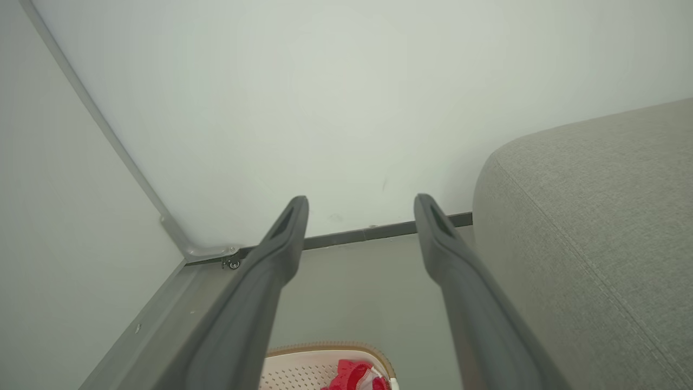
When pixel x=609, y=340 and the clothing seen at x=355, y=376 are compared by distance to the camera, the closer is pixel x=609, y=340.
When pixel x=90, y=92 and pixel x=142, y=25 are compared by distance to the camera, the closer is pixel x=142, y=25.
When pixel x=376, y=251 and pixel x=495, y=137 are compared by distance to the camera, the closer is pixel x=495, y=137.
